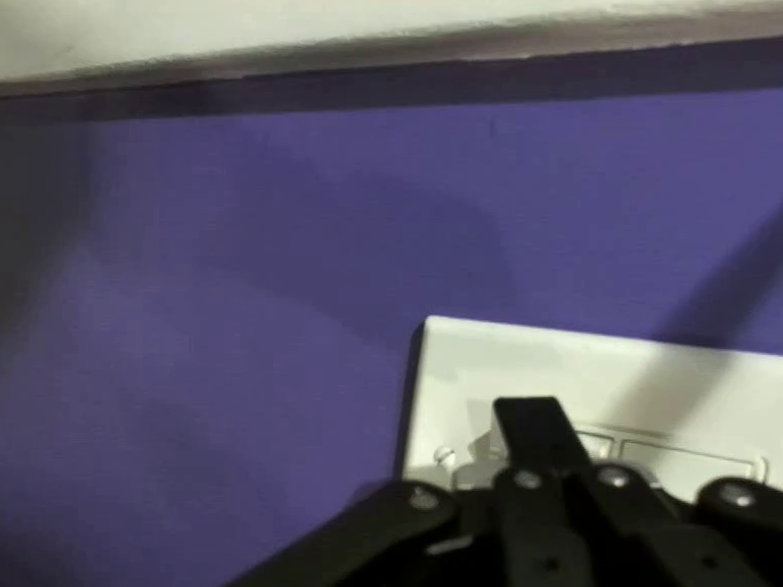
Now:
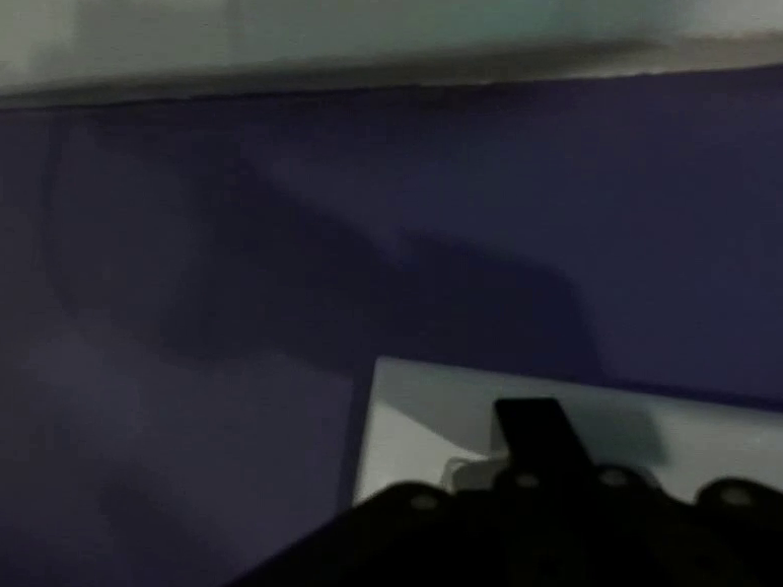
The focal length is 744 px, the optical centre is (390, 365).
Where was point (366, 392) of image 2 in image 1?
[419, 352]
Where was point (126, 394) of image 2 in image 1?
[190, 358]
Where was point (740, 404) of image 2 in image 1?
[764, 354]
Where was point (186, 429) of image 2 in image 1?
[247, 388]
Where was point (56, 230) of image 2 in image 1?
[119, 206]
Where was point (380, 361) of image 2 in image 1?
[430, 321]
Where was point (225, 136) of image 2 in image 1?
[278, 114]
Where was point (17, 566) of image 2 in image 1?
[92, 517]
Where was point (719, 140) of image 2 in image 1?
[746, 110]
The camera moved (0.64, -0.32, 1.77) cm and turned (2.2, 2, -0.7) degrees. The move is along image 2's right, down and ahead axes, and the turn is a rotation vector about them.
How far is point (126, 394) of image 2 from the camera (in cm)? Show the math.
In image 1: (190, 358)
Lens distortion: small
With the camera's turn undone = (190, 358) rotated by (-2.2, -2, 0.7) degrees = (162, 384)
Parallax in x = 162 - 126 = 36 px
Pixels from centre = 162 - 390 = -228 px
Depth = (focal length * move right - pixels from centre * move ahead) / parallax = (744 * 0.64 - (-228) * 1.77) / 36 = (476.16 - (-403.56)) / 36 = 879.72 / 36 = 24.4 cm
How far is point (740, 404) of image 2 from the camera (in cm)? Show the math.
In image 1: (764, 354)
Lens distortion: small
With the camera's turn undone = (764, 354) rotated by (-2.2, -2, 0.7) degrees = (732, 387)
Parallax in y = 387 - 404 = -17 px
Pixels from centre = 387 - 365 = 22 px
Depth = (focal length * move down - pixels from centre * move ahead) / parallax = (744 * (-0.32) - 22 * 1.77) / (-17) = (-238.08 - 38.94) / (-17) = -277.02 / (-17) = 16.3 cm
